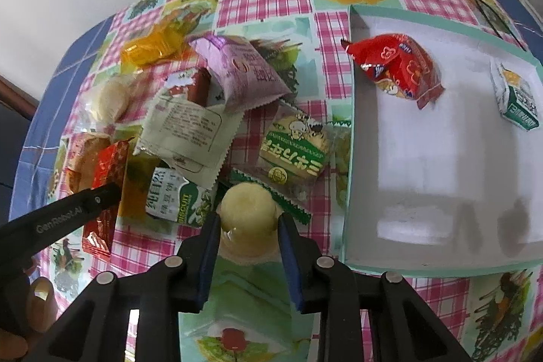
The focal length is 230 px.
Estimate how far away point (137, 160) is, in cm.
22.7
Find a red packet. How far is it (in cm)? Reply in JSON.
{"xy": [393, 59], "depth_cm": 13.1}
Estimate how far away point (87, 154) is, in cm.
21.2
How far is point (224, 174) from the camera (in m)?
0.190
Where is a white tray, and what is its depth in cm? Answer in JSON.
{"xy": [425, 173], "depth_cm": 13.5}
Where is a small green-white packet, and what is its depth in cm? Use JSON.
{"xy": [174, 198], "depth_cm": 16.3}
